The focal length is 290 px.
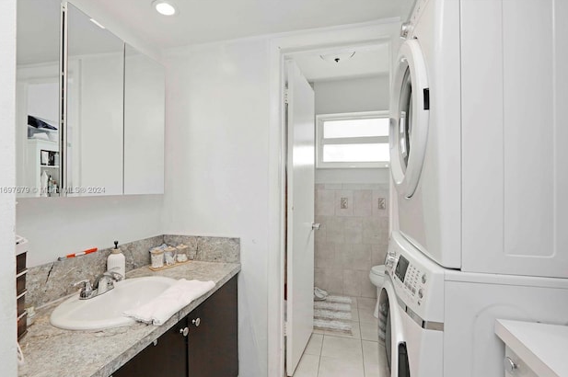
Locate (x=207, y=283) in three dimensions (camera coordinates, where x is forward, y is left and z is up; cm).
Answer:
(146, 39, -48)

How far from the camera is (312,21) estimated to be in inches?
66.6

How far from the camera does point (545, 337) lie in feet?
2.33

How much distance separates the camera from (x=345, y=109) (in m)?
3.30

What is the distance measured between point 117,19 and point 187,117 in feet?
2.12

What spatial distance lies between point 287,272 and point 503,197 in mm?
1397

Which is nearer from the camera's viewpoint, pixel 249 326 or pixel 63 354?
pixel 63 354

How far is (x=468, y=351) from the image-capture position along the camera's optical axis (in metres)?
0.80

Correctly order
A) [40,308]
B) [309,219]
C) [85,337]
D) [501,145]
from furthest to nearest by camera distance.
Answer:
[309,219]
[40,308]
[85,337]
[501,145]

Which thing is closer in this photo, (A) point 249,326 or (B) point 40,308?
(B) point 40,308

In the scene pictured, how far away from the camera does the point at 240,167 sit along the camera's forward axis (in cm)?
189

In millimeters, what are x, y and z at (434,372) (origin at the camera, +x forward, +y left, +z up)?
(813, -422, -519)

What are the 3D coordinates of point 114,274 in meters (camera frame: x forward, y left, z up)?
(1.45, 0.85, -0.43)

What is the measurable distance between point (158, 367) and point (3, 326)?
0.77 metres

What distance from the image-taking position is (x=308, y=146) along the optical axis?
2.43 metres

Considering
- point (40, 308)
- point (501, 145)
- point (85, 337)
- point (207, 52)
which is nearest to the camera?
point (501, 145)

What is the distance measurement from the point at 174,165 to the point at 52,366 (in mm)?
1362

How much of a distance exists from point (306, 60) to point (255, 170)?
1.44 meters

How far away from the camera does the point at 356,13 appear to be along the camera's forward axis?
161 cm

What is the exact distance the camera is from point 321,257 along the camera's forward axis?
3.37 meters

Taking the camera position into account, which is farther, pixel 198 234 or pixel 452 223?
pixel 198 234

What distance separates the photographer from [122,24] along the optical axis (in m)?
1.70

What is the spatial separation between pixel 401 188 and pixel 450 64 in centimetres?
46
